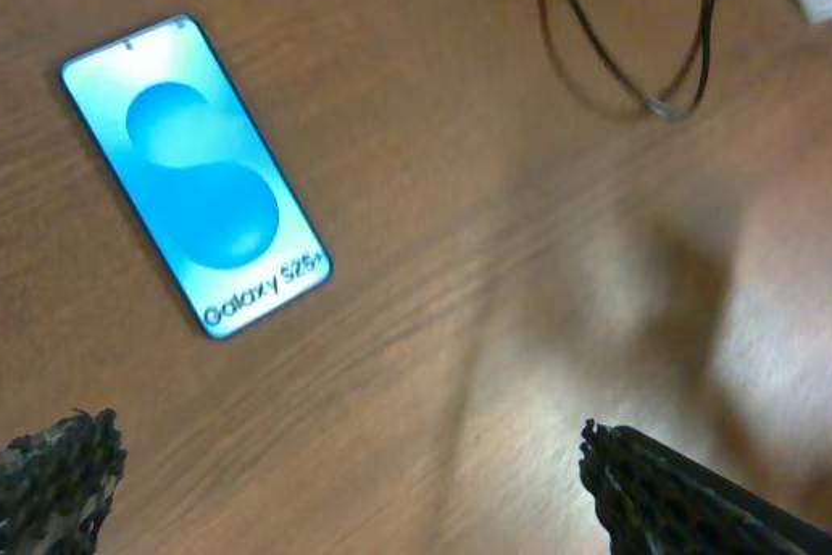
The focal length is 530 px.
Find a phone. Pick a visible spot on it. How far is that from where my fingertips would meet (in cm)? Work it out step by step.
Where the fingertips would meet: at (357, 450), depth ≈ 9.5 cm
Phone: at (147, 84), depth ≈ 26.7 cm
Ahead = object depth - fingertip depth = 26.7 - 9.5 = 17.2 cm
Right of the fingertips ≈ -10.9 cm
Down from the fingertips ≈ -12.6 cm
Straight-line distance = √(ahead² + right² + down²) = √(17.2² + (-10.9)² + (-12.6)²) = 23.9 cm
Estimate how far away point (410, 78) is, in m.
0.31
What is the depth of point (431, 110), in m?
0.32
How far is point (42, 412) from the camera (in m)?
0.25
